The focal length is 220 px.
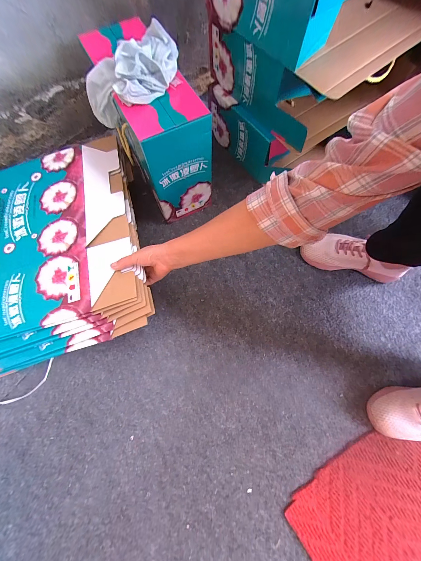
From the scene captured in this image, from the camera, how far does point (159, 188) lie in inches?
19.29

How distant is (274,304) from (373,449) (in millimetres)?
352

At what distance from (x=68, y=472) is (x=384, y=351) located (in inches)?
28.73

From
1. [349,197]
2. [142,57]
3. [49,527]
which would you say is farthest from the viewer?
[49,527]

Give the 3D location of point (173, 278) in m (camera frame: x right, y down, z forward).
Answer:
(-0.095, -0.006, 0.572)

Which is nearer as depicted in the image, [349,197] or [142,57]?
[349,197]

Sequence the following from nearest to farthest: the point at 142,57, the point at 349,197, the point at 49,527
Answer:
the point at 349,197, the point at 142,57, the point at 49,527

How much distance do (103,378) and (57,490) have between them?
0.705 ft

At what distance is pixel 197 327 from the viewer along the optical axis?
0.54 metres

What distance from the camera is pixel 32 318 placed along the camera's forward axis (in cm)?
44.3

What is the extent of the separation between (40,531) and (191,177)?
779 millimetres

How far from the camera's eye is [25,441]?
466mm

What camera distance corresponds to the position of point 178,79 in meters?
0.42

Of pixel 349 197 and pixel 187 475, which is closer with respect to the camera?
pixel 349 197

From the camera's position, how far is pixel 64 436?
0.47 m

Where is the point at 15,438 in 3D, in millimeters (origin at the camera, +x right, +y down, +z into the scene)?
(-416, 338, 469)

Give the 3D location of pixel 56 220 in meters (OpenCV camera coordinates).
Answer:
(-0.363, -0.142, 0.517)

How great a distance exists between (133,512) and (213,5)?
1.05m

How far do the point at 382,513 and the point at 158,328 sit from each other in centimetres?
57.5

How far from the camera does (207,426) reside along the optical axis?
1.555 ft

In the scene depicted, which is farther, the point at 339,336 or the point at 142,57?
the point at 339,336

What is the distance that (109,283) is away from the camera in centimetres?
44.4

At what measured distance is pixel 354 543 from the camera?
16.07 inches
